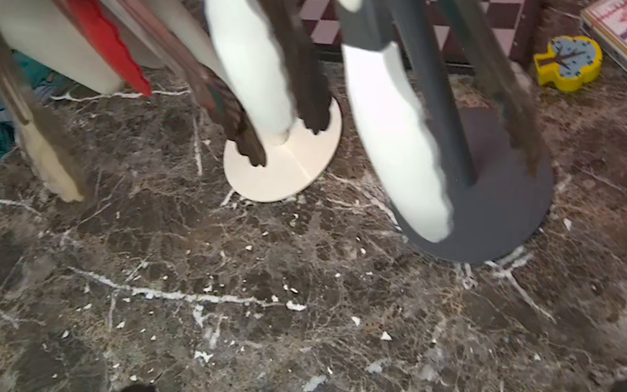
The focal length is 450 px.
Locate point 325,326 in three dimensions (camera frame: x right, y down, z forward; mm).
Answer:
(13, 99, 385)

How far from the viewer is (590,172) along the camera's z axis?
0.333m

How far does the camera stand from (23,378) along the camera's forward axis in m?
0.508

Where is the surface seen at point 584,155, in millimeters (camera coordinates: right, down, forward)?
(226, -31, 340)

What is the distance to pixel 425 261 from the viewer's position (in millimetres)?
368

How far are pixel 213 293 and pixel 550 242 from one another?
305 millimetres

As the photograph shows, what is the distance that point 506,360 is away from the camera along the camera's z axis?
0.313 meters

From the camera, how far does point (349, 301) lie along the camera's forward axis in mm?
384

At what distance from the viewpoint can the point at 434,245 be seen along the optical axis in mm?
365

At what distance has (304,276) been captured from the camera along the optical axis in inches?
16.23

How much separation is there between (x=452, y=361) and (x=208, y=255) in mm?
255

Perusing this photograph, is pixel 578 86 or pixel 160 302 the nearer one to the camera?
pixel 578 86

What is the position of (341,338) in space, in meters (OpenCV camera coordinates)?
(0.026, 0.106, 0.374)

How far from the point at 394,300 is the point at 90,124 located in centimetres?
49.8

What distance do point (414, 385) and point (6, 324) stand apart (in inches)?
18.12

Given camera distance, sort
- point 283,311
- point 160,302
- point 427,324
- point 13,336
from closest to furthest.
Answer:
point 427,324 → point 283,311 → point 160,302 → point 13,336

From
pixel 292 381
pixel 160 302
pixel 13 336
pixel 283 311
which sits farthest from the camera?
pixel 13 336

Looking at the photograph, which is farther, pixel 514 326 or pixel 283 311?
pixel 283 311

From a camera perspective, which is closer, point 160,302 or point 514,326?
point 514,326

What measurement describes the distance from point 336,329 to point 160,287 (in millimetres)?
197

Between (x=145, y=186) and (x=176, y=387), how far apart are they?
0.223 metres

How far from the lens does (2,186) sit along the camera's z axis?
0.677m

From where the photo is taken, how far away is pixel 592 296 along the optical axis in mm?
302
